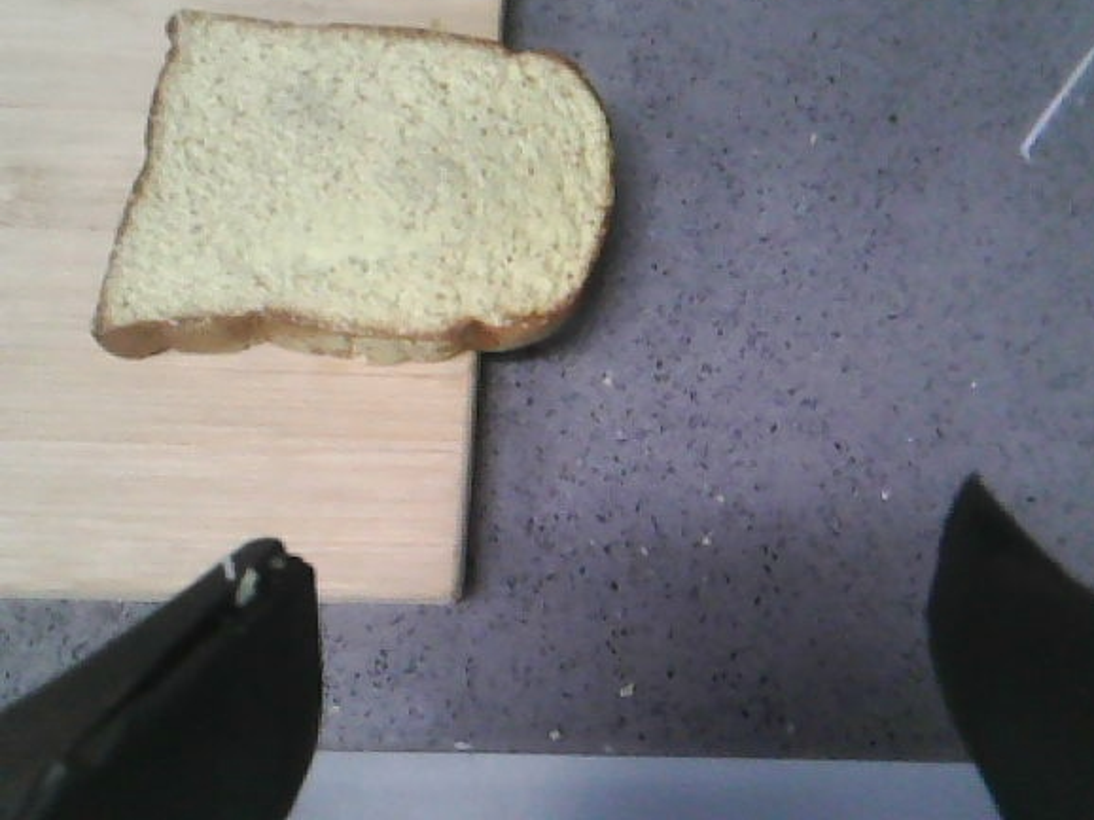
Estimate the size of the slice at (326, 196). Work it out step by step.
Real span ≈ 14.1 cm
Endpoints: (137, 181), (607, 220)
Span in pixels = √((607 − 137)² + (220 − 181)²) = 472 px
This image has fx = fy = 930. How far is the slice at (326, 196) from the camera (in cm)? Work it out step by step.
Distance = focal length × real span / span in pixels = 930 × 14.1 / 472 = 27.8 cm
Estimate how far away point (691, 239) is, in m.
0.322
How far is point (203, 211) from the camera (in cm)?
27.8
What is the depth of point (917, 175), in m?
0.337
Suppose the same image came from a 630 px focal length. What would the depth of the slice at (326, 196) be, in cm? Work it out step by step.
Distance = focal length × real span / span in pixels = 630 × 14.1 / 472 = 18.8 cm
